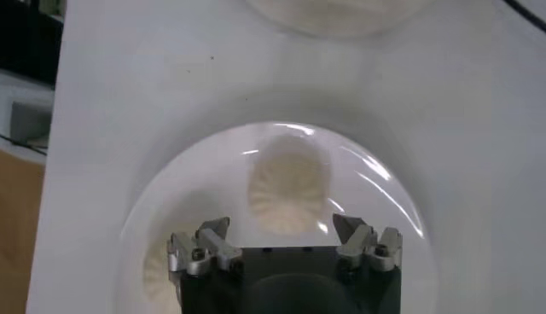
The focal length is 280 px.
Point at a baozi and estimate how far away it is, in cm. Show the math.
Position in the image: (287, 192)
Endpoints: (284, 233), (292, 139)
Size in pixels = sqrt((292 - 284)^2 + (233 - 139)^2) = 94 px
Real size: about 9.8 cm
Depth = focal length * real size / size in pixels = 280 * 9.8 / 94 = 29.2 cm
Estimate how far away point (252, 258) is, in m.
0.16
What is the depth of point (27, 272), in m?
0.99
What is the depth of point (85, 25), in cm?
30.5
